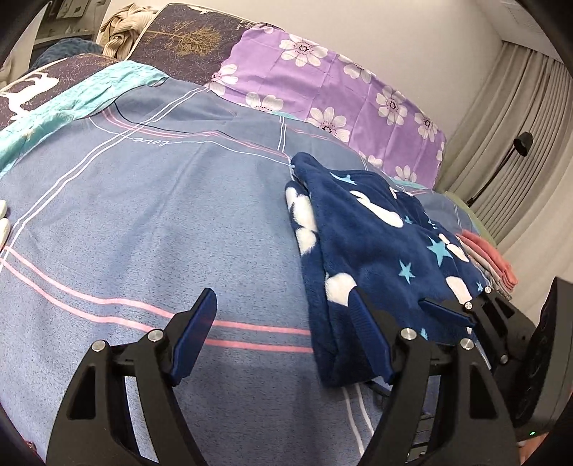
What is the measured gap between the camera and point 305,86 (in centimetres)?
89.0

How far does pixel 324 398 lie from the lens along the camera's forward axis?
0.375 ft

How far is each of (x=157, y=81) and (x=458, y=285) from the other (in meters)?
0.763

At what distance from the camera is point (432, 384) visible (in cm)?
12.4

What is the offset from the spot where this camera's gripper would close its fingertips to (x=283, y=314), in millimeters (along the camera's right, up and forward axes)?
(0, -25, 25)

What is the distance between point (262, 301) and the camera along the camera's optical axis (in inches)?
6.18

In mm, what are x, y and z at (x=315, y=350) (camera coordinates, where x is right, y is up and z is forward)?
(22, -82, 138)

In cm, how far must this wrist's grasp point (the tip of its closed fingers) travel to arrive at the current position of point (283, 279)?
4.7

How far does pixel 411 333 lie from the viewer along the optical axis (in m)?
0.071

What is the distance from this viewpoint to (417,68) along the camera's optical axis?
937 millimetres

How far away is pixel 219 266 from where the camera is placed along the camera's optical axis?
165mm

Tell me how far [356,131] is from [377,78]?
1.299ft

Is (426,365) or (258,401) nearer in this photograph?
(426,365)

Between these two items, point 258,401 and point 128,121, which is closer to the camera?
point 258,401

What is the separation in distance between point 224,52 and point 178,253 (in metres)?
1.079

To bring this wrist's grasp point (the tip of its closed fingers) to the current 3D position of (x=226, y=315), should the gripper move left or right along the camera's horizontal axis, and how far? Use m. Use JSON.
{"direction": "left", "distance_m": 0.039}

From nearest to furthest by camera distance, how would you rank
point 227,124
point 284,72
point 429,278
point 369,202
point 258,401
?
1. point 258,401
2. point 429,278
3. point 369,202
4. point 227,124
5. point 284,72

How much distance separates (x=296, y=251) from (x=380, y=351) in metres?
0.140

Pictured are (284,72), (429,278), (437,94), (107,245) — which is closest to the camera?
(107,245)

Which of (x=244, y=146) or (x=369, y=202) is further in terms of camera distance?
(x=244, y=146)

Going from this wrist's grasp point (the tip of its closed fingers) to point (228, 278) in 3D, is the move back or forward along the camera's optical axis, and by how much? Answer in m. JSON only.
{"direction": "forward", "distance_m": 0.030}

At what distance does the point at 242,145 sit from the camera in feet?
1.170

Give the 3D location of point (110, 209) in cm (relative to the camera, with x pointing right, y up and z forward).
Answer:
(-16.5, 2.3, 16.1)

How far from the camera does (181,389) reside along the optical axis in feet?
0.297

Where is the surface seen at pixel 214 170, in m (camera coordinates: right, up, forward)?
(-0.088, 0.080, 0.262)

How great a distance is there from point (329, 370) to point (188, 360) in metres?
0.097

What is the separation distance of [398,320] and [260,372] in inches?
4.22
